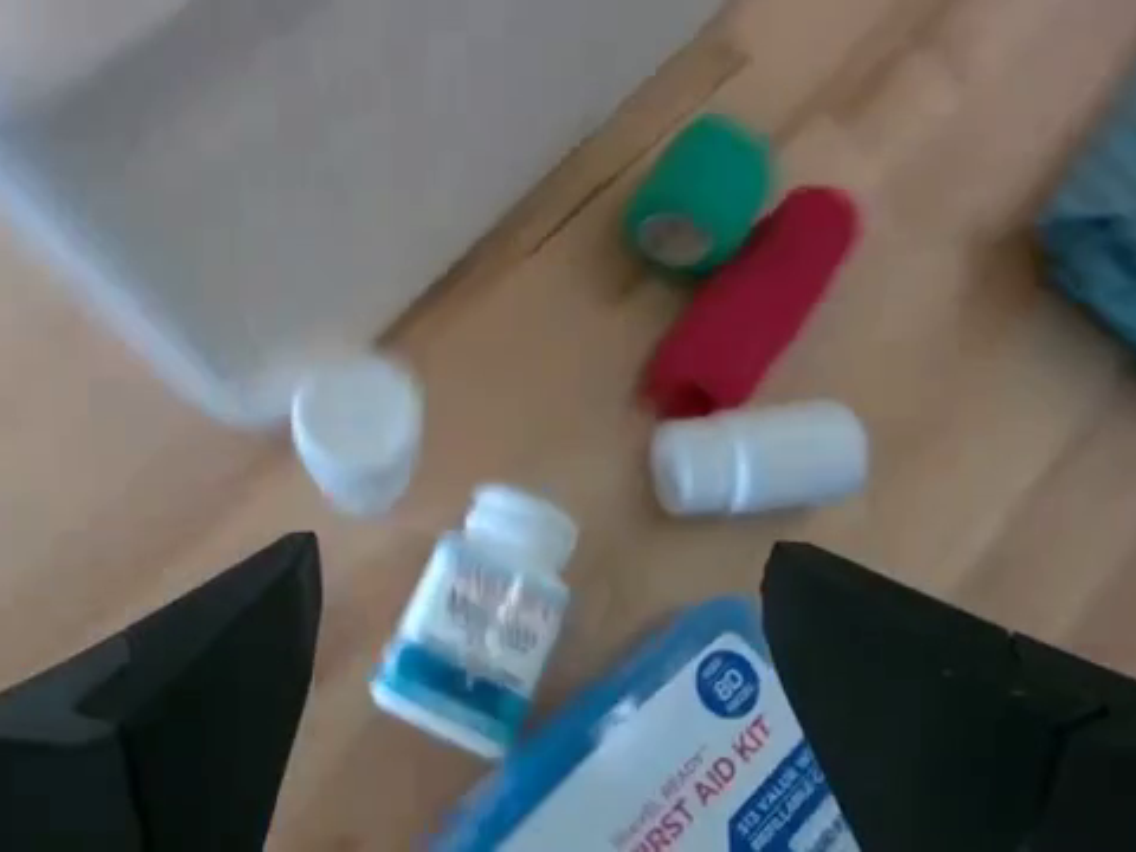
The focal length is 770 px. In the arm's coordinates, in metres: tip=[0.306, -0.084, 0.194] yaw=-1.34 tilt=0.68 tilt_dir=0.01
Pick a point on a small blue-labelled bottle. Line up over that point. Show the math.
Small blue-labelled bottle: pixel (479, 621)
Going straight down, the gripper lands at: (425, 630)
Offset right in the picture ≈ 0.017 m
Offset up in the picture ≈ 0.003 m
Picture right, in the arm's axes = (cos(yaw), sin(yaw)) = (cos(-1.34), sin(-1.34)) = (0.229, -0.973)
Picture up, in the arm's axes = (-sin(yaw), cos(yaw)) = (0.973, 0.229)
Move = offset right * picture right + offset up * picture up = 0.017 * (0.229, -0.973) + 0.003 * (0.973, 0.229) = (0.007, -0.016) m
Goal = tip + move = (0.306, -0.084) + (0.007, -0.016) = (0.313, -0.100) m
Distance to move = sqrt(0.007^2 + (-0.016)^2) = 0.017 m
Lined up already (within 0.02 m)? 0.017 < 0.02, so yes
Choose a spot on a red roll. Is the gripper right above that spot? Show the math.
Red roll: pixel (751, 294)
Going straight down, the gripper lands at: (425, 630)
Offset right in the picture ≈ 0.127 m
Offset up in the picture ≈ 0.130 m
Picture right, in the arm's axes = (cos(yaw), sin(yaw)) = (cos(-1.34), sin(-1.34)) = (0.229, -0.973)
Picture up, in the arm's axes = (-sin(yaw), cos(yaw)) = (0.973, 0.229)
Move = offset right * picture right + offset up * picture up = 0.127 * (0.229, -0.973) + 0.130 * (0.973, 0.229) = (0.156, -0.094) m
Goal = tip + move = (0.306, -0.084) + (0.156, -0.094) = (0.462, -0.178) m
Distance to move = sqrt(0.156^2 + (-0.094)^2) = 0.182 m
Lined up (within 0.02 m)? 0.182 >= 0.02, so no
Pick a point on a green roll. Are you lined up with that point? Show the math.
Green roll: pixel (701, 195)
Going straight down, the gripper lands at: (425, 630)
Offset right in the picture ≈ 0.104 m
Offset up in the picture ≈ 0.167 m
Picture right, in the arm's axes = (cos(yaw), sin(yaw)) = (cos(-1.34), sin(-1.34)) = (0.229, -0.973)
Picture up, in the arm's axes = (-sin(yaw), cos(yaw)) = (0.973, 0.229)
Move = offset right * picture right + offset up * picture up = 0.104 * (0.229, -0.973) + 0.167 * (0.973, 0.229) = (0.186, -0.063) m
Goal = tip + move = (0.306, -0.084) + (0.186, -0.063) = (0.492, -0.147) m
Distance to move = sqrt(0.186^2 + (-0.063)^2) = 0.196 m
Lined up (within 0.02 m)? 0.196 >= 0.02, so no
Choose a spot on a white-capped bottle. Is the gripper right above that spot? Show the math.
White-capped bottle: pixel (353, 431)
Going straight down, the gripper lands at: (425, 630)
Offset right in the picture ≈ -0.027 m
Offset up in the picture ≈ 0.057 m
Picture right, in the arm's axes = (cos(yaw), sin(yaw)) = (cos(-1.34), sin(-1.34)) = (0.229, -0.973)
Picture up, in the arm's axes = (-sin(yaw), cos(yaw)) = (0.973, 0.229)
Move = offset right * picture right + offset up * picture up = -0.027 * (0.229, -0.973) + 0.057 * (0.973, 0.229) = (0.049, 0.039) m
Goal = tip + move = (0.306, -0.084) + (0.049, 0.039) = (0.355, -0.045) m
Distance to move = sqrt(0.049^2 + 0.039^2) = 0.063 m
Lined up (within 0.02 m)? 0.063 >= 0.02, so no
